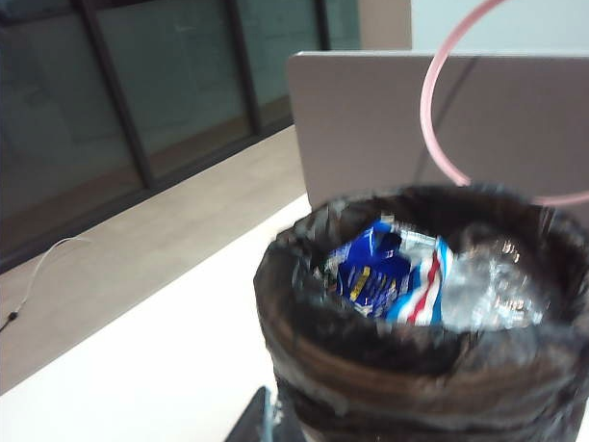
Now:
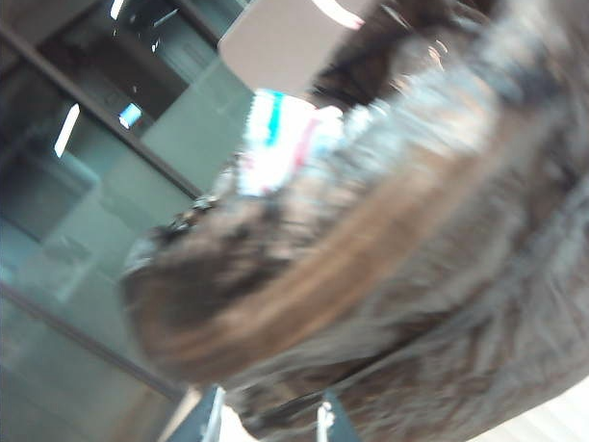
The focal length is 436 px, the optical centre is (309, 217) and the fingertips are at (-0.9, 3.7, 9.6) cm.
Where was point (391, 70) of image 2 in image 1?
[465, 228]
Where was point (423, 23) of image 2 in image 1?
[509, 229]
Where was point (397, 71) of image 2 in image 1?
[466, 233]
